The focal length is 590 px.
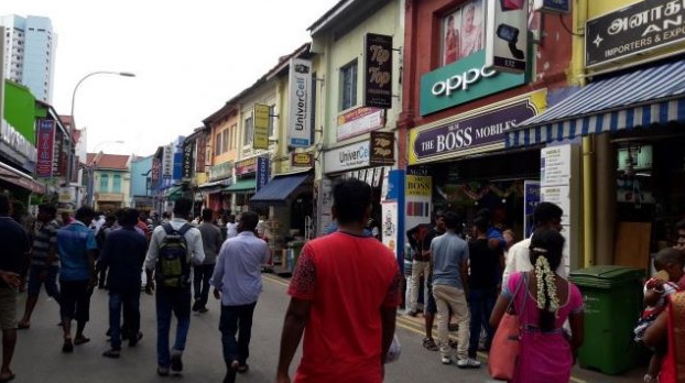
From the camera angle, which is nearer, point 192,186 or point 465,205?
point 465,205

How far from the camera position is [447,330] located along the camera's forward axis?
7089 mm

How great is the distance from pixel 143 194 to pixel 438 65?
2522 inches

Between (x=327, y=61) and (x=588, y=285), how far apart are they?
41.2 feet

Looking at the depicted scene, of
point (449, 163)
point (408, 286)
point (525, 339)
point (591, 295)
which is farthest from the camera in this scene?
point (449, 163)

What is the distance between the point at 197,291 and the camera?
10162 mm

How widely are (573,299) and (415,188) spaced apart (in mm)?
9145

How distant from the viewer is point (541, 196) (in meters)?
8.60

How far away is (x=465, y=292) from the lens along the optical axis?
708 centimetres

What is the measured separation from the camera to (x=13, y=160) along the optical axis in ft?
70.1

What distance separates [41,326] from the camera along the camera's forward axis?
8.55 metres

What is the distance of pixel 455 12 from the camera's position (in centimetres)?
1247

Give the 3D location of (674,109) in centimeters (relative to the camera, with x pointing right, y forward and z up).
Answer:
(320, 570, 79)

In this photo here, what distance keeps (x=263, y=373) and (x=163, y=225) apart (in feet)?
6.36

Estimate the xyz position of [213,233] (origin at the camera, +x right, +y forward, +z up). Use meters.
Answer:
(-2.25, 10.20, -0.74)

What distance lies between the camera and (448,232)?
725cm

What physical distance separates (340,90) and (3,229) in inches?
483

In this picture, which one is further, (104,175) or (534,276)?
(104,175)

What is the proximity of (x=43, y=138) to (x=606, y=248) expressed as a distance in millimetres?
27011

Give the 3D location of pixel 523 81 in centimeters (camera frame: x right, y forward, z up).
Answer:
(299, 976, 181)

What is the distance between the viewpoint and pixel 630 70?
792 cm

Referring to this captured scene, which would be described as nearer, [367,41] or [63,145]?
[367,41]

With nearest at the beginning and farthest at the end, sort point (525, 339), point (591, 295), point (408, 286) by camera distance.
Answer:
point (525, 339), point (591, 295), point (408, 286)
